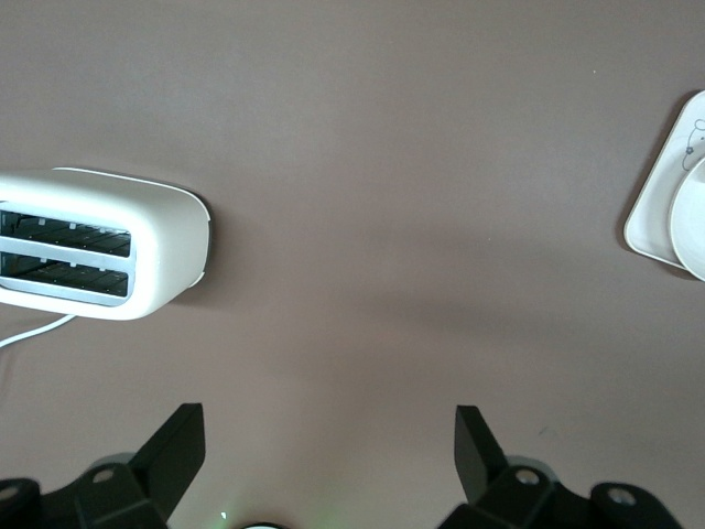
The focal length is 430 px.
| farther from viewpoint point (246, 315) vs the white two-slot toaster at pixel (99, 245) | point (246, 315) |
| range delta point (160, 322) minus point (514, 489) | 50.0 cm |
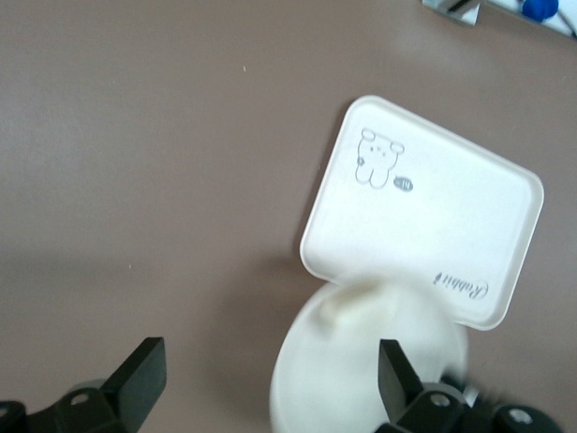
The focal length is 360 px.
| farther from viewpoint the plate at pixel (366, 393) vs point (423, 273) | point (423, 273) |
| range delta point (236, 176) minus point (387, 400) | 26.8 cm |
